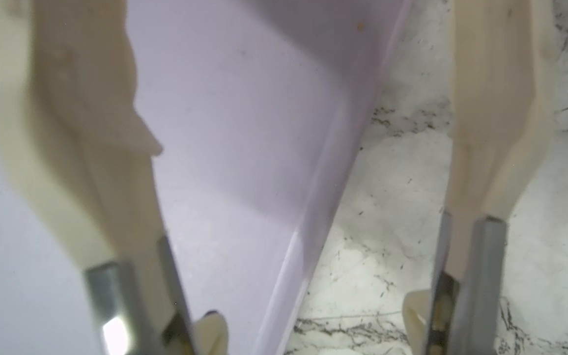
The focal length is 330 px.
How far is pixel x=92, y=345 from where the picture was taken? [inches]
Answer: Approximately 5.8 in
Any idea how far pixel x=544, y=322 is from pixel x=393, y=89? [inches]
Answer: Approximately 5.6 in
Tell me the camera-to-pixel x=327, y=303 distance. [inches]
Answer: Approximately 5.8 in
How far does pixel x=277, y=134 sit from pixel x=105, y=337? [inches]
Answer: Approximately 3.0 in
